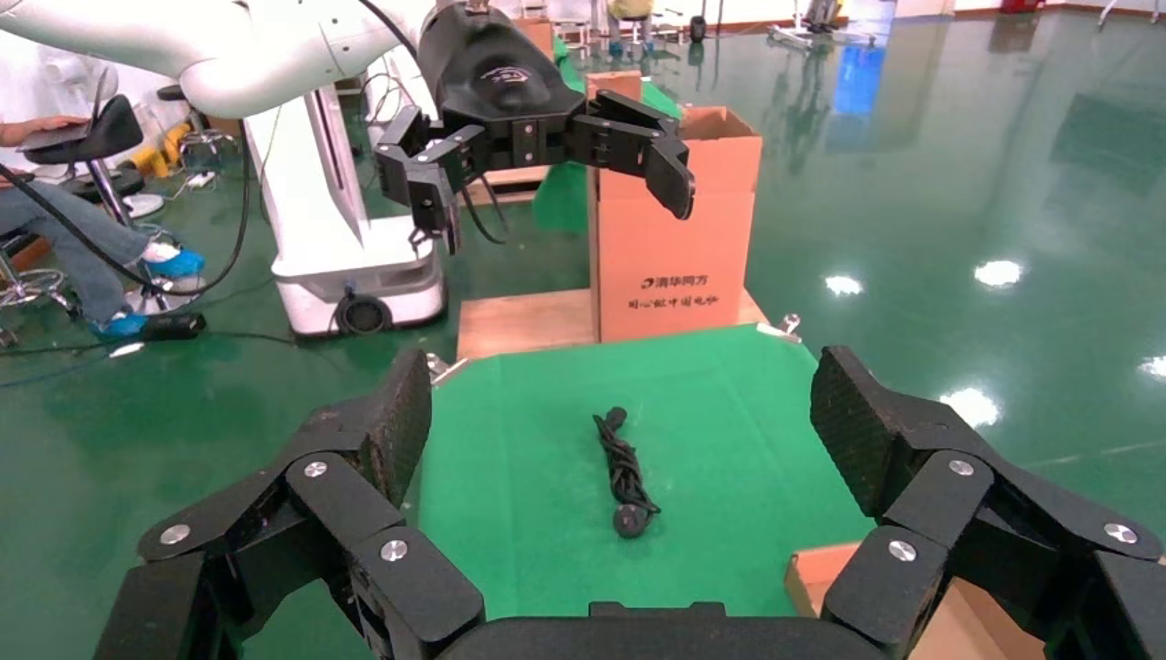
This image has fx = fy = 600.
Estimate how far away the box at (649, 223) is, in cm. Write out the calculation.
Actual size: about 38.3 cm
Edges: (590, 226), (751, 220)
Apparent size = sqrt((751 - 590)^2 + (226 - 220)^2) = 161 px
Distance from the camera = focal length * actual size / apparent size = 600 * 38.3 / 161 = 142.7 cm
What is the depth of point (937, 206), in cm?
266.7
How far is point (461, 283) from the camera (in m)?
2.275
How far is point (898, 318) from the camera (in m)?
1.999
